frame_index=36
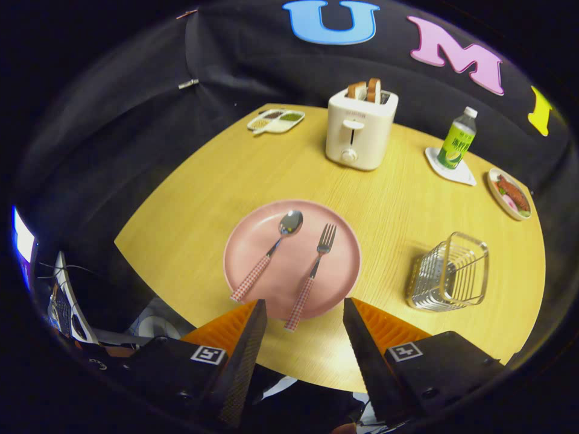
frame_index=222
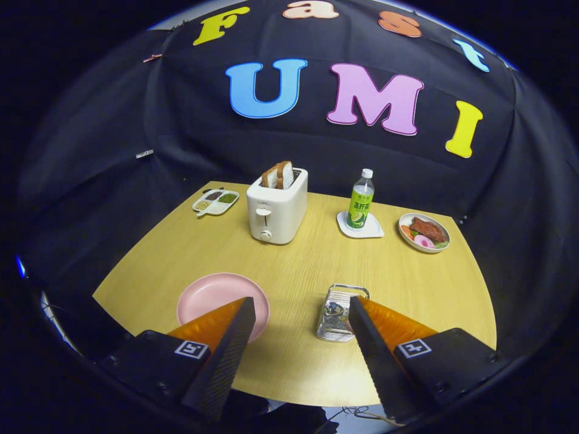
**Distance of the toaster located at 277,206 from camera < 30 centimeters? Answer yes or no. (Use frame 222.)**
No.

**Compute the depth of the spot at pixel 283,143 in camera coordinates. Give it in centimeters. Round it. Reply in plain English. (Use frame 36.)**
Estimated at 51 centimeters.

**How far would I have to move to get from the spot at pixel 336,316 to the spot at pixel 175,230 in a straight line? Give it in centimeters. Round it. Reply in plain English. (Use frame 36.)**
Roughly 36 centimeters.

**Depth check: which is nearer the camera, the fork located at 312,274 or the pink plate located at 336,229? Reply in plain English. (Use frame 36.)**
The fork is closest.

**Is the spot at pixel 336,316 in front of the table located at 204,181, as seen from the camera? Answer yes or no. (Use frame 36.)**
Yes.

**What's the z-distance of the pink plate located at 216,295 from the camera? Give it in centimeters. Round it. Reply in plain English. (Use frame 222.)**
The pink plate located at 216,295 sits about 40 centimeters away.

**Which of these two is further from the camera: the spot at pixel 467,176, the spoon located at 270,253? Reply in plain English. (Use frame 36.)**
The spot at pixel 467,176 lies farther out.

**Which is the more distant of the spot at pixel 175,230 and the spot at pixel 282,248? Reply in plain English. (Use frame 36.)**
The spot at pixel 175,230 is farther.

